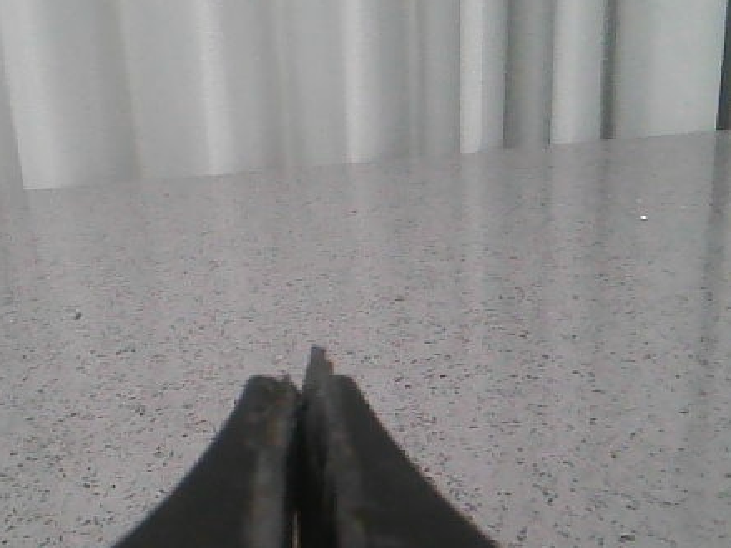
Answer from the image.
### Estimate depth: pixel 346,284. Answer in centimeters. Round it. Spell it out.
forty-six centimetres

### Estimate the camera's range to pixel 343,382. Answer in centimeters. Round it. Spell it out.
twelve centimetres

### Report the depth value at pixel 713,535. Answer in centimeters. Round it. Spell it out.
twenty-six centimetres

